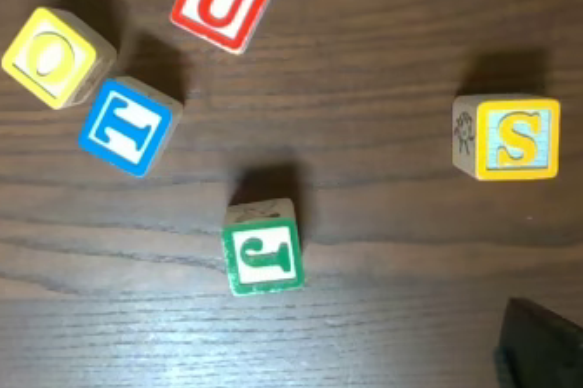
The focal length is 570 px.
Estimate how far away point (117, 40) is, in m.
0.247
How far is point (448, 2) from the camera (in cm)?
23.1
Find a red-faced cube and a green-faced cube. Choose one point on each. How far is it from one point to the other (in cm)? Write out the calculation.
Red-faced cube: pixel (221, 2), depth ~ 21.1 cm
Green-faced cube: pixel (260, 225), depth ~ 22.5 cm
Gap across the image ~ 8.6 cm
Depth gap = 22.5 - 21.1 = 1.4 cm
Straight-line distance = sqrt(gap across the image**2 + depth gap**2) = sqrt(8.6**2 + 1.4**2) = 8.7 cm
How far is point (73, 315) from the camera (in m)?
0.272
